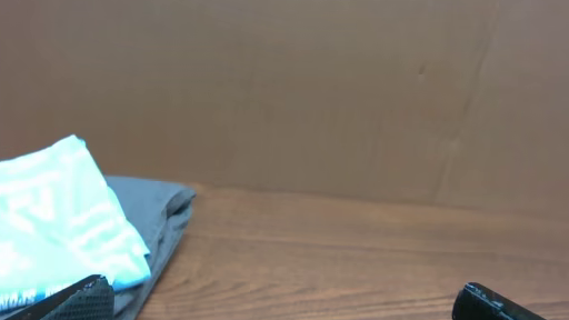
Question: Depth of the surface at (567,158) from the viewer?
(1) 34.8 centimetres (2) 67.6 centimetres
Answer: (2) 67.6 centimetres

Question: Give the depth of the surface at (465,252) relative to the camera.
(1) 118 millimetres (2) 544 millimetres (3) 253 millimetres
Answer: (2) 544 millimetres

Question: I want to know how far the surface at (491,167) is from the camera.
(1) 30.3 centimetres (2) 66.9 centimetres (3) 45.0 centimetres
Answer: (2) 66.9 centimetres

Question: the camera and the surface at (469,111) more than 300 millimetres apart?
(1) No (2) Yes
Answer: (2) Yes

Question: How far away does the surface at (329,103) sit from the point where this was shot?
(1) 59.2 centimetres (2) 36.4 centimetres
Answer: (1) 59.2 centimetres

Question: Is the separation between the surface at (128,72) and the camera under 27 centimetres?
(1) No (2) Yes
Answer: (1) No

